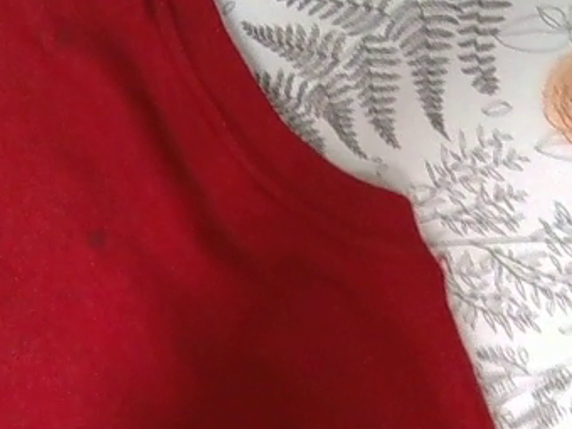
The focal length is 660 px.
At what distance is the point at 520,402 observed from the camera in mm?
235

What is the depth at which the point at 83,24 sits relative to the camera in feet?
0.949

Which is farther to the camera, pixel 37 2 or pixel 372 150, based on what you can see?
pixel 37 2

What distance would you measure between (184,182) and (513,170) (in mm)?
126

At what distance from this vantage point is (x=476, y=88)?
0.257 meters

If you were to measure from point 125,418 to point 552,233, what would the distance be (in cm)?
17.9

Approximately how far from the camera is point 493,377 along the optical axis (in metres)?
0.238

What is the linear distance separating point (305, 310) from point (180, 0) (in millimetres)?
140

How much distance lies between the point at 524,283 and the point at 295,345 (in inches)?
3.38

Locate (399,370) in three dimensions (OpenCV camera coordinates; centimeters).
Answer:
(4.2, 5.8, 24.2)

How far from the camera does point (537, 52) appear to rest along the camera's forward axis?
25.5 centimetres

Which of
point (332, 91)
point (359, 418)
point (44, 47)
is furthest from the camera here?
point (44, 47)

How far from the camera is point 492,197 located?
249 mm

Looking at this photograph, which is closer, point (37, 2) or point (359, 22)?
point (359, 22)

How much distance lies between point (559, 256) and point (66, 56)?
0.216 metres

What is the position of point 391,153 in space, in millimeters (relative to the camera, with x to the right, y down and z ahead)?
(39, -22, 259)

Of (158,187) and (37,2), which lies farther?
(37,2)

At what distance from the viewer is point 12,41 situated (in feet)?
0.978

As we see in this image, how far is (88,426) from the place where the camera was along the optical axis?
263 mm

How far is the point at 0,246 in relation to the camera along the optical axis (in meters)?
0.284

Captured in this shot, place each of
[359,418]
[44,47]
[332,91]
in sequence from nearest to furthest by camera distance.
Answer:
[359,418] → [332,91] → [44,47]

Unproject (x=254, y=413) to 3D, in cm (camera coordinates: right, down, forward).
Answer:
(-1.2, 7.8, 25.0)

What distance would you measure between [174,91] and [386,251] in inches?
4.30
